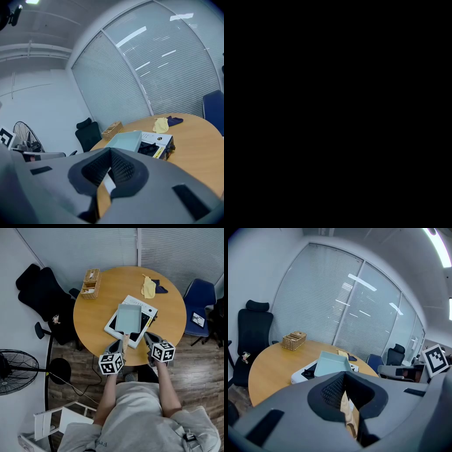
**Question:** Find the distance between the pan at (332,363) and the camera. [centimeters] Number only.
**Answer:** 33.9

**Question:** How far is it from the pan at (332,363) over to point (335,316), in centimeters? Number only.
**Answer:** 70.6

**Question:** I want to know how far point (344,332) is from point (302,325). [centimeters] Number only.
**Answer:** 59.3

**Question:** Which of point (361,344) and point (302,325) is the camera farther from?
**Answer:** point (361,344)

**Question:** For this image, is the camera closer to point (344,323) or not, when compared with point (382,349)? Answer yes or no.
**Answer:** yes

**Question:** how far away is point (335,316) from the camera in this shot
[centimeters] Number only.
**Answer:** 87.9

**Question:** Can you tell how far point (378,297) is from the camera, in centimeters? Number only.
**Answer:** 91.5

